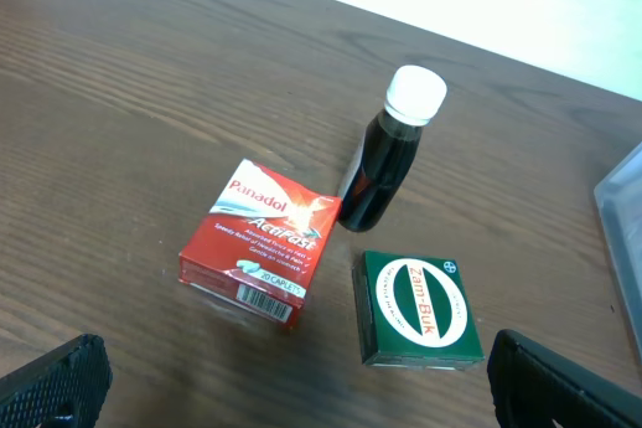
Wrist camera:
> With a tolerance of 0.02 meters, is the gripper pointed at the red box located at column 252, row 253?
No
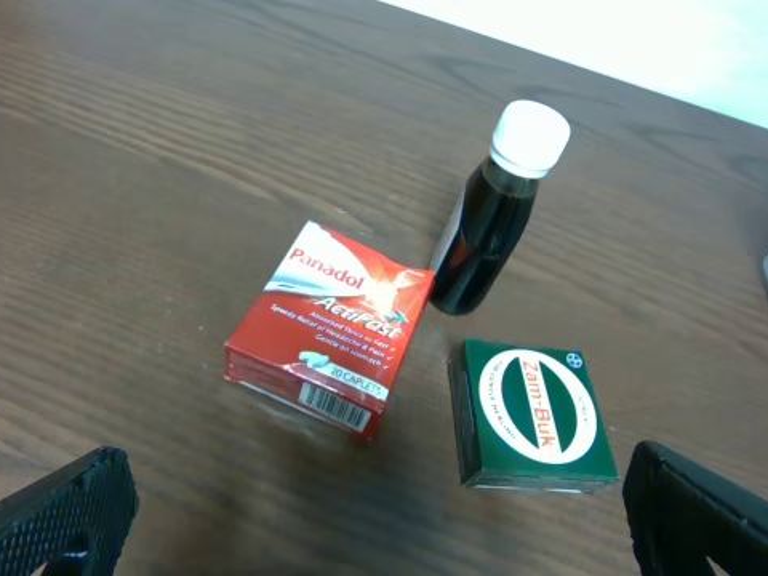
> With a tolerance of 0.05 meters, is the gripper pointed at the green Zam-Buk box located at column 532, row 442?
No
